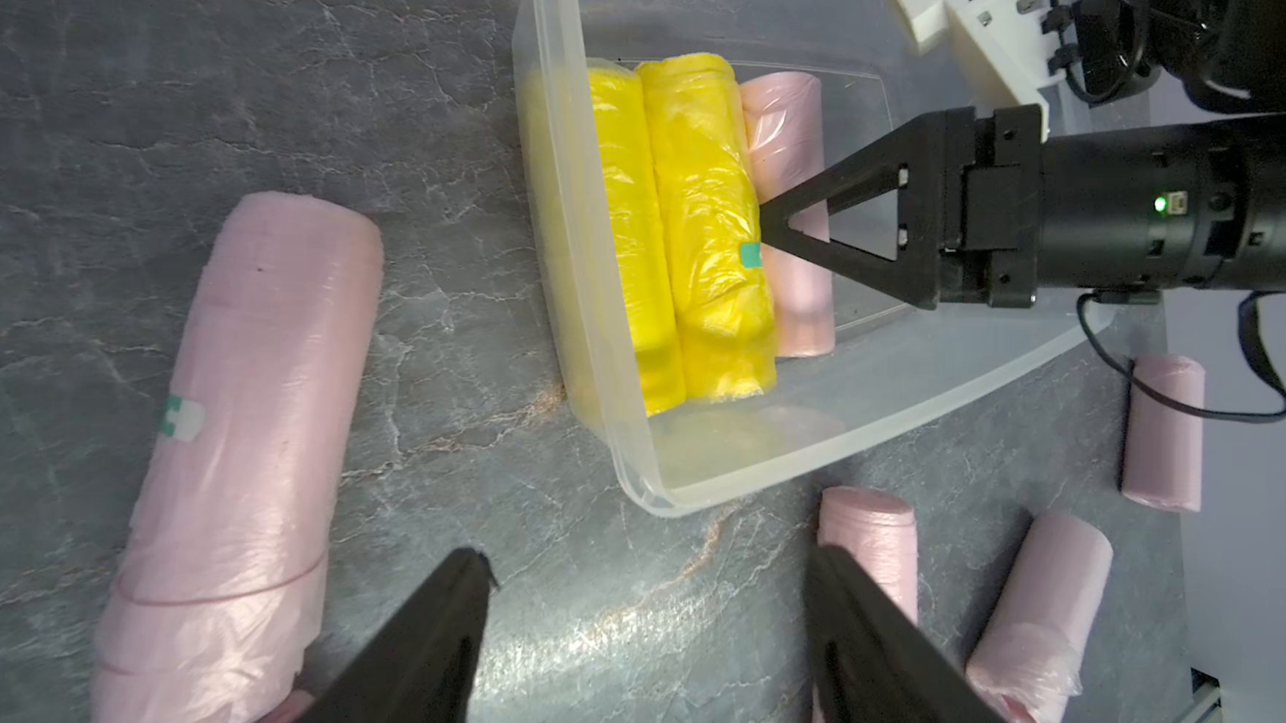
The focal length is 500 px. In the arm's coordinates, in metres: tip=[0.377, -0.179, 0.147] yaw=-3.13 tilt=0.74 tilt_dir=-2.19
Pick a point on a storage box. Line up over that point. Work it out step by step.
Storage box: pixel (845, 439)
Going straight down, the gripper lands at: (491, 452)
Offset right in the picture ≈ 0.107 m
Offset up in the picture ≈ 0.009 m
Picture right, in the arm's axes = (cos(yaw), sin(yaw)) = (cos(-3.13), sin(-3.13)) = (-1.000, -0.012)
Picture up, in the arm's axes = (-sin(yaw), cos(yaw)) = (0.012, -1.000)
Move = offset right · picture right + offset up · picture up = 0.107 · (-1.000, -0.012) + 0.009 · (0.012, -1.000) = (-0.107, -0.010) m
Goal = tip + move = (0.377, -0.179) + (-0.107, -0.010) = (0.270, -0.189) m
Length of the move = √((-0.107)² + (-0.010)²) = 0.107 m
Lined up to begin with (within 0.02 m)? 0.107 ≥ 0.02, so no
